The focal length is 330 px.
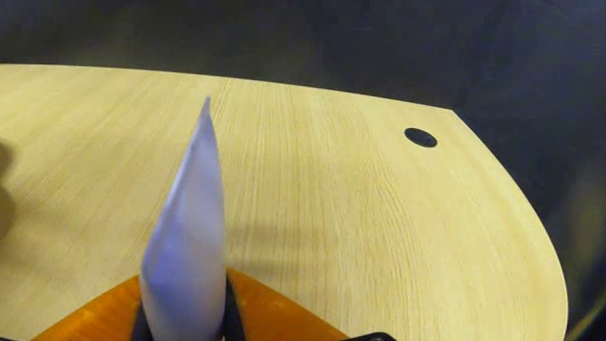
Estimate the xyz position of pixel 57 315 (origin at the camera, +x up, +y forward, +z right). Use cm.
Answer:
(-12.1, 14.6, -14.9)

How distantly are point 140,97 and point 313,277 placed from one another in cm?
36.2

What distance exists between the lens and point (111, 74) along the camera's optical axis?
17.55 inches

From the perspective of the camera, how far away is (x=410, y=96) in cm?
54.1

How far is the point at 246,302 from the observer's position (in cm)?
11.7

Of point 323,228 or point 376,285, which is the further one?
point 323,228

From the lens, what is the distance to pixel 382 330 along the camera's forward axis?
209 mm

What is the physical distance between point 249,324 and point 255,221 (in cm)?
17.2

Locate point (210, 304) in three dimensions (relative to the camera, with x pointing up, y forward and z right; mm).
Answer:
(-55, 102, -28)

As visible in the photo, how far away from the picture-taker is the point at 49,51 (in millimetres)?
411

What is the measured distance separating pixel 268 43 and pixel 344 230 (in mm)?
335

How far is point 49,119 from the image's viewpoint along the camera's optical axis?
315 millimetres

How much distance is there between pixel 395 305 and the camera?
0.229 metres

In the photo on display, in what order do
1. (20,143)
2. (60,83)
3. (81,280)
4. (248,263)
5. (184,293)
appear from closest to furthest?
(184,293) → (81,280) → (248,263) → (20,143) → (60,83)

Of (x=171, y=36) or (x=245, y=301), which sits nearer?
(x=245, y=301)

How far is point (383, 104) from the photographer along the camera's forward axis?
20.69 inches

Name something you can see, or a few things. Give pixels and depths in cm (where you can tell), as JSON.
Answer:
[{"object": "tube", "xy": [187, 237]}, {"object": "wooden table", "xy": [338, 216], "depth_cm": 29.8}]

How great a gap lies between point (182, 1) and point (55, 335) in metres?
0.474
